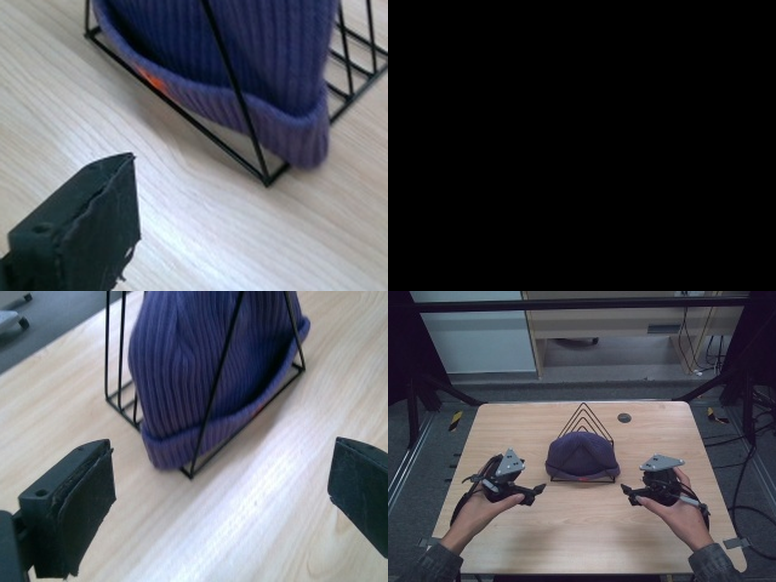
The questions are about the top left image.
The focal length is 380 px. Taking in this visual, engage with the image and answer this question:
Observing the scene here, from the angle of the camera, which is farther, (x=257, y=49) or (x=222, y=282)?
(x=222, y=282)

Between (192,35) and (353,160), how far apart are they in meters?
0.13

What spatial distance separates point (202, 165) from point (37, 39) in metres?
0.17

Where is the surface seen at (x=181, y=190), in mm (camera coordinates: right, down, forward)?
(-7, 27, 237)

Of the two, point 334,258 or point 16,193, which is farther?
point 16,193

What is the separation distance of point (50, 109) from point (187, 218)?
12.6 centimetres

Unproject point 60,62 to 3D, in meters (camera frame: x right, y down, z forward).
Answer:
(-0.098, -0.062, 0.304)

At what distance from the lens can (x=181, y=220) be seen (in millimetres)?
227

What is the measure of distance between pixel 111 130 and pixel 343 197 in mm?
157

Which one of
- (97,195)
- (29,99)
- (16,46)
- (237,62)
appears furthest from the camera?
(16,46)

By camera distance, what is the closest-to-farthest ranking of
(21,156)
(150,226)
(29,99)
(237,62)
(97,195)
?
(97,195)
(237,62)
(150,226)
(21,156)
(29,99)

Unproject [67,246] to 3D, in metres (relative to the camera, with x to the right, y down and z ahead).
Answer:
(-0.021, 0.017, 0.069)

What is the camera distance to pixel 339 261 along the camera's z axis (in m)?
0.20

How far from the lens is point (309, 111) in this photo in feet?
0.63

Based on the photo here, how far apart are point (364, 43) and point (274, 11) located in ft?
0.56

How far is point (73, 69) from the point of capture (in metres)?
0.30

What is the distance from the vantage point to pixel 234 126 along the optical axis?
9.00 inches

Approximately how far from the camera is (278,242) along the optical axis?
0.21m

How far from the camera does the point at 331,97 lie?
27.1cm

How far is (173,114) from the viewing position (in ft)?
0.89

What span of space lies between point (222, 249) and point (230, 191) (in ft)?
0.12

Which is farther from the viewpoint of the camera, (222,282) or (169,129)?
(169,129)

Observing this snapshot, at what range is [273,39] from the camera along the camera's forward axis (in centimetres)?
17.4
